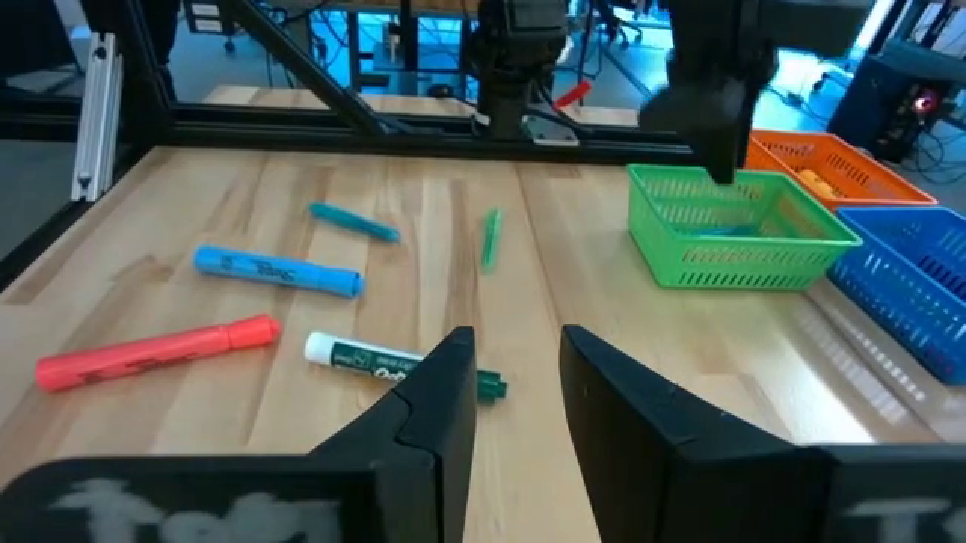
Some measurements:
If only the right half of the picture were kept, would the slim green marker @ (334, 352) be cropped out? yes
Which of the slim green marker @ (334, 352) or the orange marker @ (79, 368) would come nearer the other if slid leftward in the camera's view? the slim green marker
Hit the orange marker @ (79, 368) from its right side, as seen in the image: would it move toward the picture's middle? no
